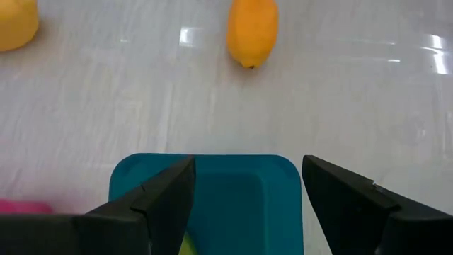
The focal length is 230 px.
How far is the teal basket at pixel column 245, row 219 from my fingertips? 11.9 cm.
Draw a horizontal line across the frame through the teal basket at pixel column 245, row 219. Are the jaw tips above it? Yes.
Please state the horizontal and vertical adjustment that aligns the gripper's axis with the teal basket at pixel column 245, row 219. 0.6 cm to the right / 9.4 cm down.
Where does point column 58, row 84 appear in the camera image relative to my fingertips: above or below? Above.
